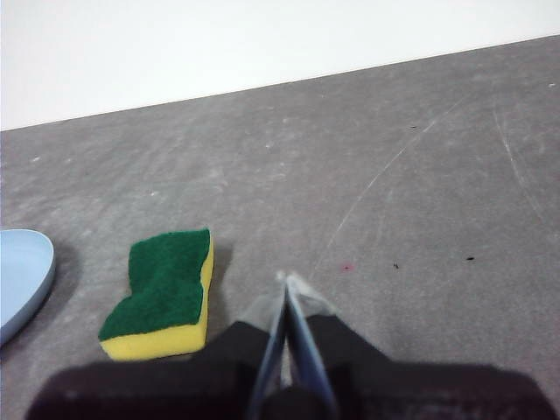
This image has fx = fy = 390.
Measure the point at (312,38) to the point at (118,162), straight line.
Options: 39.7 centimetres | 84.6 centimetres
39.7 centimetres
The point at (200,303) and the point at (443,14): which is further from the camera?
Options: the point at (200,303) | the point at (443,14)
the point at (443,14)
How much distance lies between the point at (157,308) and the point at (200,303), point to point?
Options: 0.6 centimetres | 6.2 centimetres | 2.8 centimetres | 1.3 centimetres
2.8 centimetres
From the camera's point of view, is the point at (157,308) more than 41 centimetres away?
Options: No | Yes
No
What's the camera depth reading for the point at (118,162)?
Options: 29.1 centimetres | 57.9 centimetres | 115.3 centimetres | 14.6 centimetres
57.9 centimetres
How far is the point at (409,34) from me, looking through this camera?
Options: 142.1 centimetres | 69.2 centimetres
69.2 centimetres
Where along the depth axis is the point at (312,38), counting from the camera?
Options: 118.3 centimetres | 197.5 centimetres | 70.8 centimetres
70.8 centimetres
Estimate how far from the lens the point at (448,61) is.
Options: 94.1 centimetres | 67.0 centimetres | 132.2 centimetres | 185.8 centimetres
67.0 centimetres
